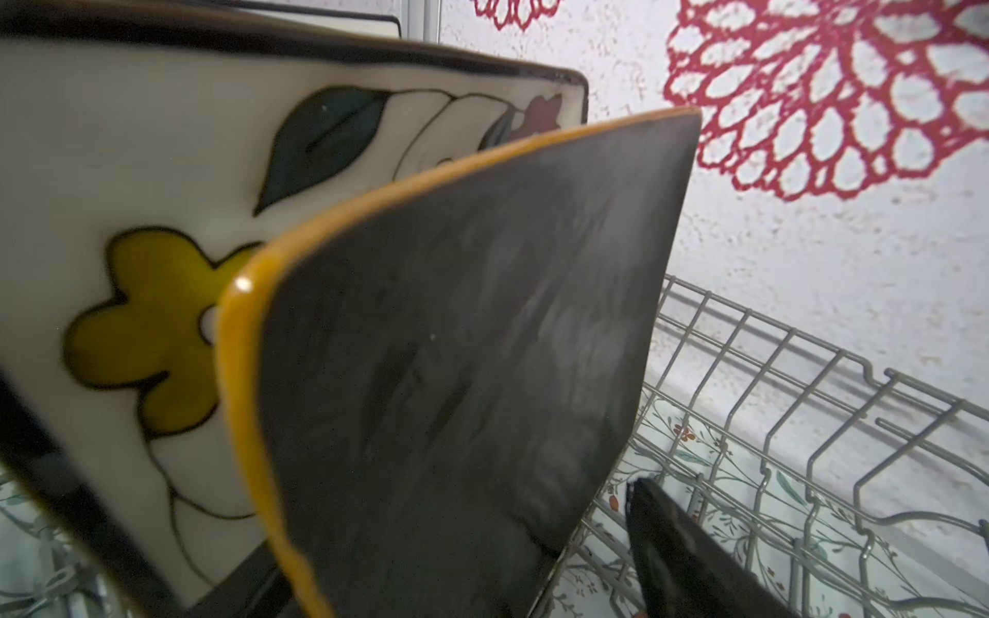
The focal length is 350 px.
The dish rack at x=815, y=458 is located 32.5 cm from the end effector's fingertips.
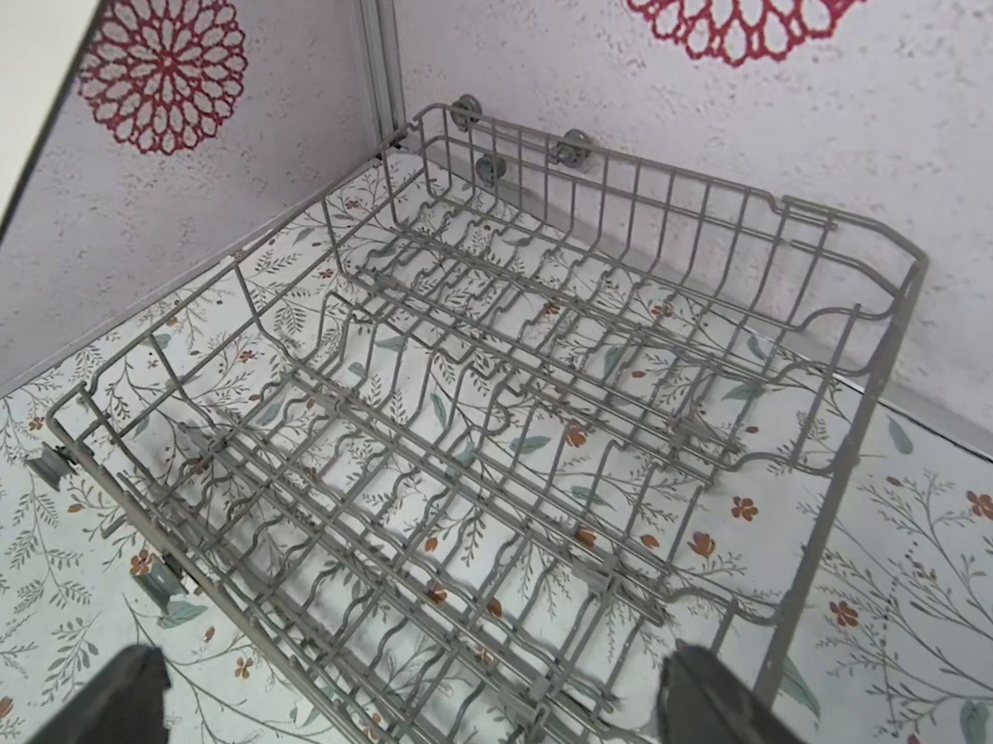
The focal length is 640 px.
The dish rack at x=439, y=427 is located 40.0 cm from the end effector's fingertips.
